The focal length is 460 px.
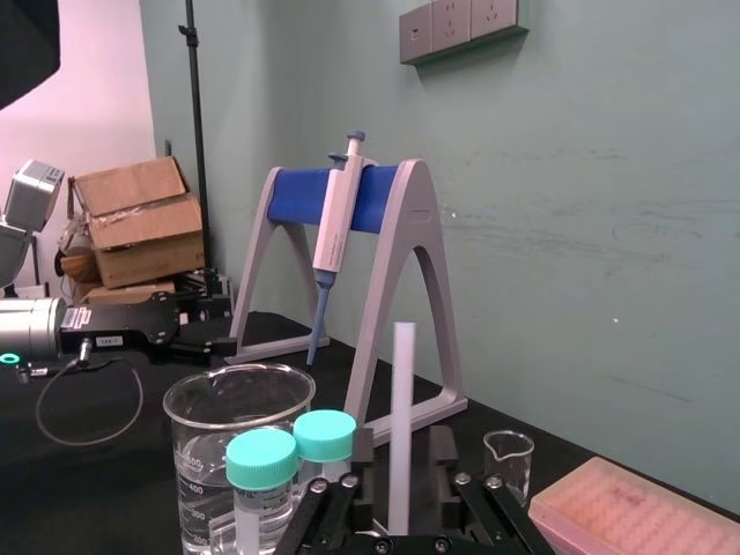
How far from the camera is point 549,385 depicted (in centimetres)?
76.1

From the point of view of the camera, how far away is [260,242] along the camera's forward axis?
62.8 cm

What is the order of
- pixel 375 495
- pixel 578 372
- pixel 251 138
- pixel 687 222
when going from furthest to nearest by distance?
1. pixel 251 138
2. pixel 578 372
3. pixel 687 222
4. pixel 375 495

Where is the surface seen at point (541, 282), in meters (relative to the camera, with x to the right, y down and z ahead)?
(0.274, -0.004, 0.746)

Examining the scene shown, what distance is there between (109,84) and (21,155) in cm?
53.5

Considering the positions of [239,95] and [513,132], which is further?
[239,95]

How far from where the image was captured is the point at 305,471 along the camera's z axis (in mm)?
232

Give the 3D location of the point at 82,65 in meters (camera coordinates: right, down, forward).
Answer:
(-1.411, -1.063, 2.180)

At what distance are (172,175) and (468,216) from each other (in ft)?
4.500

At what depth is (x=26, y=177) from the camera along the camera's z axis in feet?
1.050

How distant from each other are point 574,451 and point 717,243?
0.333 metres

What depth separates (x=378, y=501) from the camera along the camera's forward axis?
0.371 m

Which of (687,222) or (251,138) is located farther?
(251,138)

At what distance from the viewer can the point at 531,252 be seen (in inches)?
29.68

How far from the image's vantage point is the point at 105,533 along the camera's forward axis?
326mm

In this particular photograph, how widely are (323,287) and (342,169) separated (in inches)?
4.76

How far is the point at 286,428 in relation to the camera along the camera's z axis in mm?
264

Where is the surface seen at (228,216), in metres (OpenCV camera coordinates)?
(-0.558, -0.260, 1.737)

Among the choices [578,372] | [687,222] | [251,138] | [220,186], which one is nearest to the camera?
[687,222]

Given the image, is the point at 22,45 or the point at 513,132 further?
the point at 22,45

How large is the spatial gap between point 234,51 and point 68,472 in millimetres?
1468

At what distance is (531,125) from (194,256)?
1.494 metres

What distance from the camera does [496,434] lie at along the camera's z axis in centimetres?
37.8
